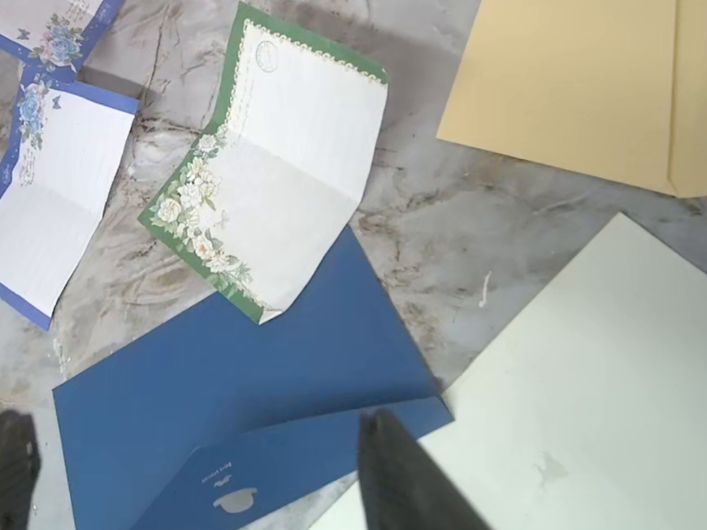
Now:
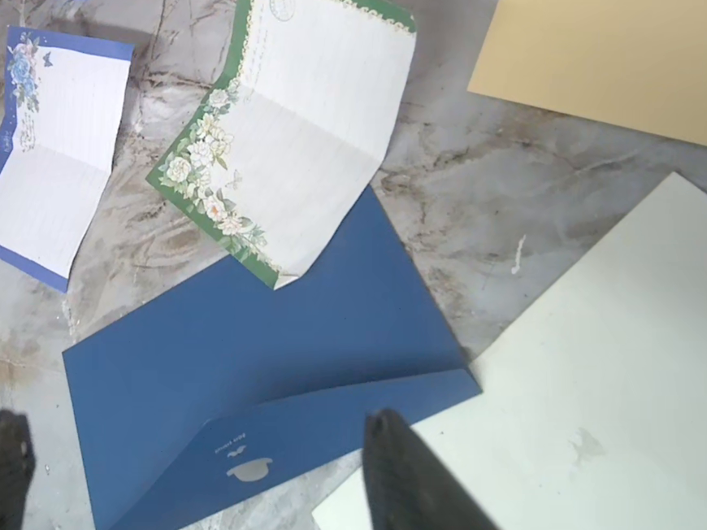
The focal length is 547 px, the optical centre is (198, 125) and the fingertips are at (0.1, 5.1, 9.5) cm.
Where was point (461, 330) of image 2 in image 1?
[433, 361]
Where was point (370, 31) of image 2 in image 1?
[346, 82]
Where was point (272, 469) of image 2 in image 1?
[257, 500]
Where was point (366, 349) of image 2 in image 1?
[346, 381]
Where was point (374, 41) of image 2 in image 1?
[350, 92]
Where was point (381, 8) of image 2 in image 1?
[356, 62]
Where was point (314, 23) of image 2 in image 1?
[296, 75]
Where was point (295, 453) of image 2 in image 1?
[279, 483]
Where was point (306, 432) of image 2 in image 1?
[290, 460]
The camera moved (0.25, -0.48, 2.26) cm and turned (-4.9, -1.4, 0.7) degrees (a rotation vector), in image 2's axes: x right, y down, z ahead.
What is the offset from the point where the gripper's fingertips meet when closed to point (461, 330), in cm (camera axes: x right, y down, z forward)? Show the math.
Match in image 1: (433, 361)
Lens distortion: small, but non-square pixels can throw off triangulation
Estimated depth ≈ 25.9 cm
Right of the camera ≈ 12.5 cm
Down from the camera ≈ 9.0 cm
From the fingertips = (right, down, depth) - fingertips = (12.5, 9.0, 25.9) - (0.1, 5.1, 9.5) = (12.4, 3.9, 16.4) cm
Is that point where the fingertips would close? no
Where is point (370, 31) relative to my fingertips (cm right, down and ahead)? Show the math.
Match in image 1: (346, 82)
Lens distortion: small
Without the rotation = (346, 82) rotated by (4.9, 1.4, -0.7) degrees = (361, 32)
Disparity in x = 361 - 370 = -9 px, too small to triangulate
Estimated depth ≈ 28.5 cm
Right of the camera ≈ 8.9 cm
Down from the camera ≈ -4.6 cm
From the fingertips = (right, down, depth) - fingertips = (8.9, -4.6, 28.5) - (0.1, 5.1, 9.5) = (8.8, -9.7, 19.0) cm
Is that point where the fingertips would close? no
